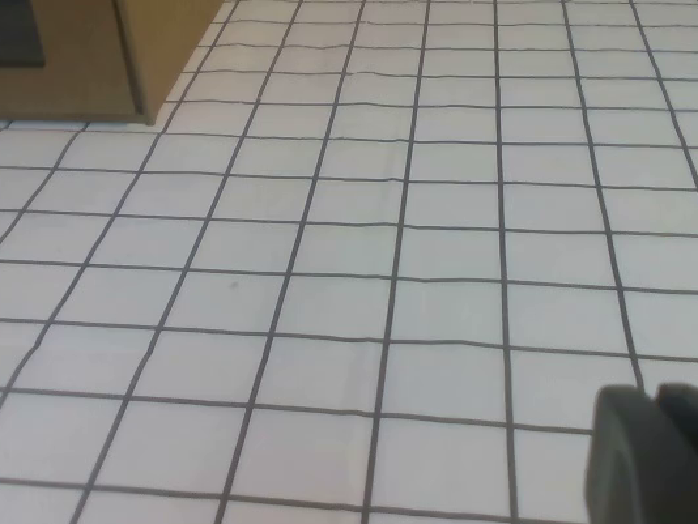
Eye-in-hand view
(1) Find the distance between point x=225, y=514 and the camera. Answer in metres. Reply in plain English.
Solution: The distance between the lens and point x=225, y=514 is 0.259 m.
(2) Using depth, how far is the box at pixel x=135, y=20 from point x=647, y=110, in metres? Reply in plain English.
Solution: As the crow flies, the box at pixel x=135, y=20 to point x=647, y=110 is 0.285 m.
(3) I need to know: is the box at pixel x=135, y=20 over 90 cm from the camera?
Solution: No
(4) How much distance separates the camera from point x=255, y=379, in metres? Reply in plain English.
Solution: Relative to the camera, point x=255, y=379 sits at a depth of 0.304 m.
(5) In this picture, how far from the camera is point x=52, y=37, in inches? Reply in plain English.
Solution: The camera sees point x=52, y=37 at a depth of 16.9 in.
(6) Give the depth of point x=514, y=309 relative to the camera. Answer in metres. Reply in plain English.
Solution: Point x=514, y=309 has a depth from the camera of 0.329 m.
